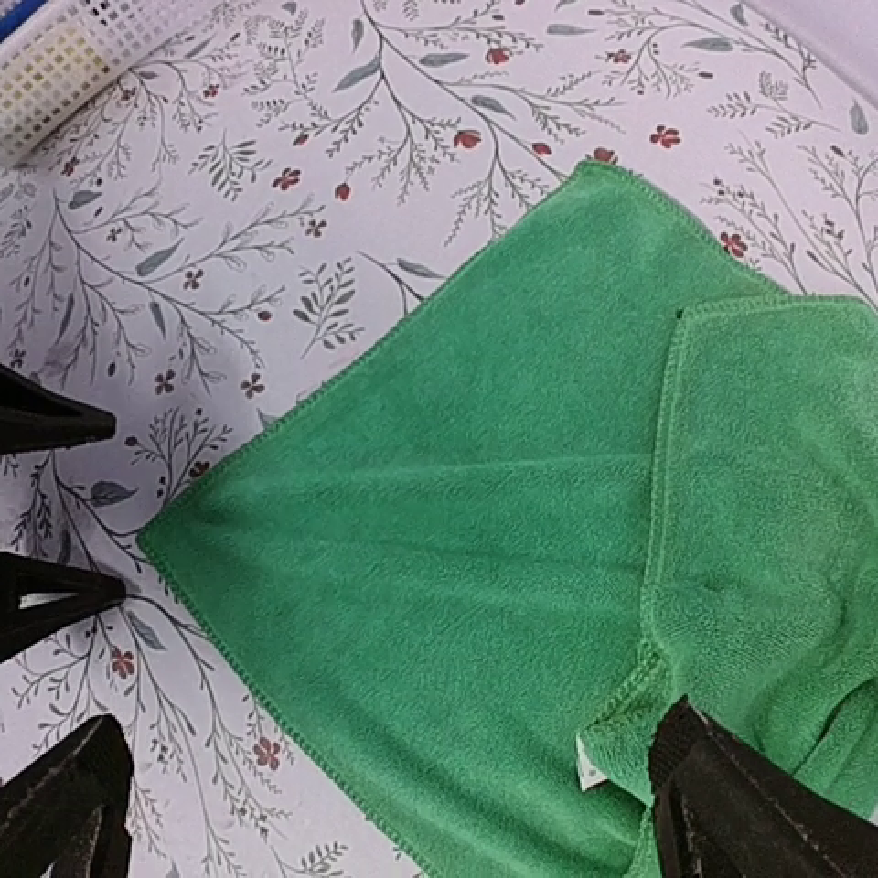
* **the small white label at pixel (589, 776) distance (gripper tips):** 14.3 cm
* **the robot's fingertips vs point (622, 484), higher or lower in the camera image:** lower
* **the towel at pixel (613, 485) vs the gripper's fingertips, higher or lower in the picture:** higher
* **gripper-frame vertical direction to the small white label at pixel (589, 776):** down
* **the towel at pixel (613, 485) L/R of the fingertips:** right
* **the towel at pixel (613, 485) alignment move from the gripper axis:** 9.2 cm right; 3.3 cm down
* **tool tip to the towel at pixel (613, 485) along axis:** 14.5 cm
